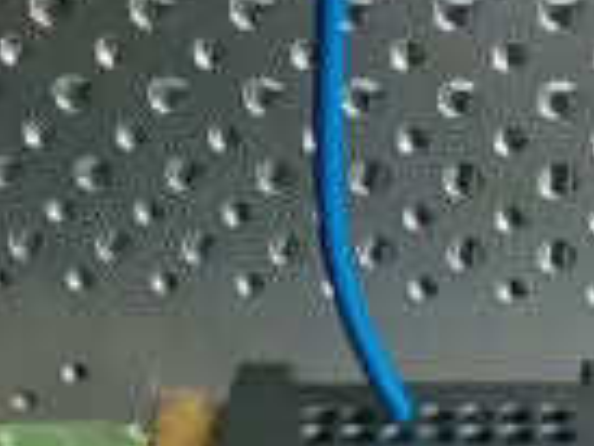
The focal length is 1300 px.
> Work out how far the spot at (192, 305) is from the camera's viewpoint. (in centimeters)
Roughly 30.6 cm
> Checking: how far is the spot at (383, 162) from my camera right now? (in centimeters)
Roughly 27.2 cm
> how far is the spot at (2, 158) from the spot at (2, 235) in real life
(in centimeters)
Roughly 2.1 cm
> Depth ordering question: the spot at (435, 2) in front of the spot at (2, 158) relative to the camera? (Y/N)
Y
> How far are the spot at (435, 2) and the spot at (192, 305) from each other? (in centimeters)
Roughly 9.8 cm
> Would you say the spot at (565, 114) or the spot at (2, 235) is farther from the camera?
The spot at (2, 235)
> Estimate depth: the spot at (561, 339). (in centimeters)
Roughly 29.4 cm
